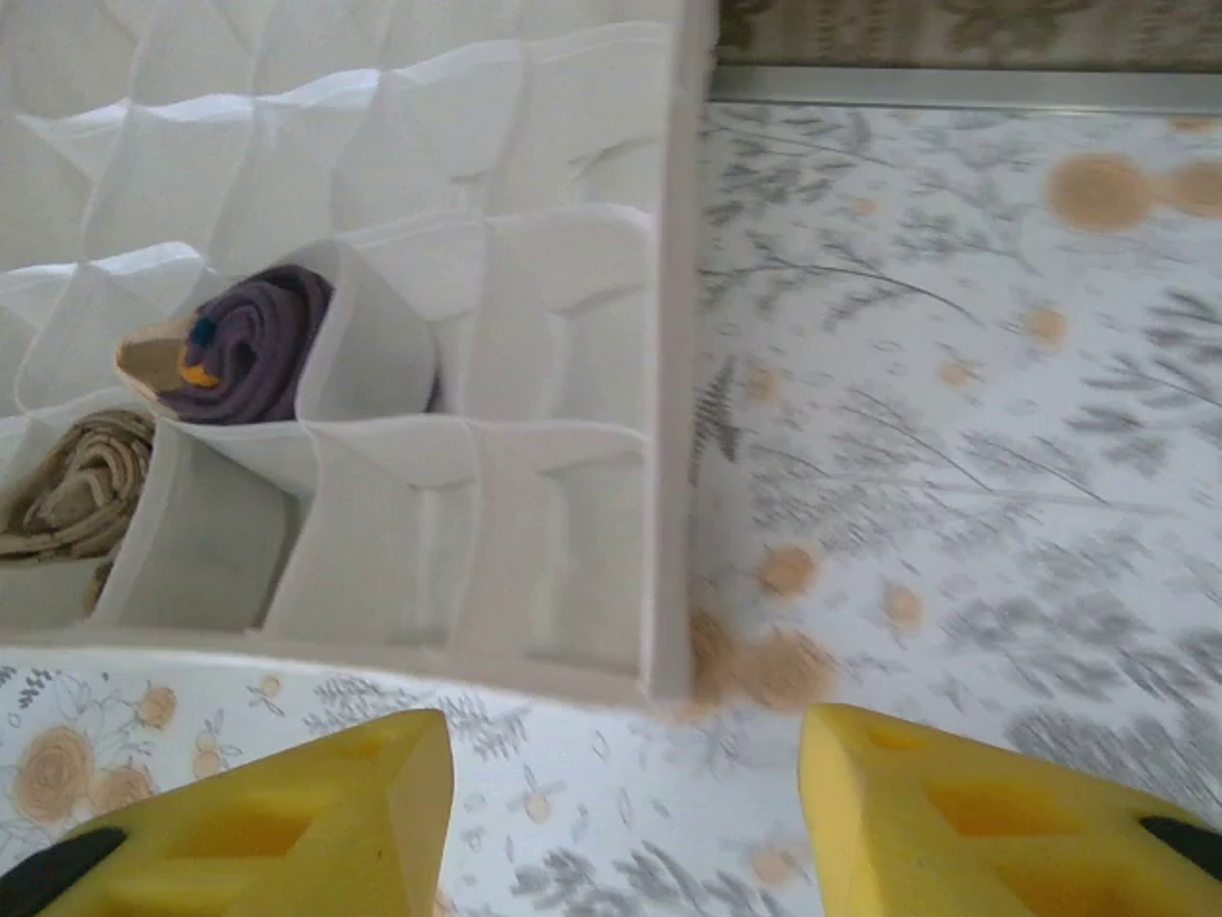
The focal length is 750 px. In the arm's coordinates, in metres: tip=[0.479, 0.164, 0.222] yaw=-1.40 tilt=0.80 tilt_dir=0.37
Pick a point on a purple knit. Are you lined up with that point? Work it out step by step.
Purple knit: pixel (270, 316)
Going straight down, the gripper lands at: (734, 729)
Error right in the image ≈ -0.145 m
Error up in the image ≈ 0.140 m
Image right, in the arm's axes = (cos(yaw), sin(yaw)) = (cos(-1.40), sin(-1.40)) = (0.170, -0.985)
Image up, in the arm's axes = (-sin(yaw), cos(yaw)) = (0.985, 0.170)
Move = error right × image right + error up × image up = -0.145 × (0.170, -0.985) + 0.140 × (0.985, 0.170) = (0.113, 0.167) m
New position = tip + move = (0.479, 0.164) + (0.113, 0.167) = (0.592, 0.331) m
Distance to move = √(0.113² + 0.167²) = 0.202 m
Lined up (within 0.02 m)? 0.202 ≥ 0.02, so no
